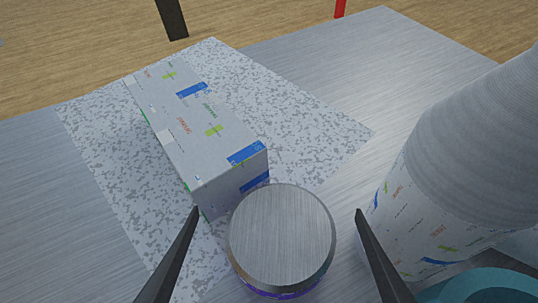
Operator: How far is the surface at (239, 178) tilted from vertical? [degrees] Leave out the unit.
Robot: 0
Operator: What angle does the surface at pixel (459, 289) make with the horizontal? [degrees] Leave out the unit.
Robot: 0
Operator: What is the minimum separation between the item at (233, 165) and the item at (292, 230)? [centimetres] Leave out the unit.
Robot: 1.1
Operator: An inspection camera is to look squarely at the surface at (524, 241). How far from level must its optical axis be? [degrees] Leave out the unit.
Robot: 19
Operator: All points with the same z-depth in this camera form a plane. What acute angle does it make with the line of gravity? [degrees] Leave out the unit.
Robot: 52
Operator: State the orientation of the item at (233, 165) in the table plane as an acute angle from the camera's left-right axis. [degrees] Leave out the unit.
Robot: 54
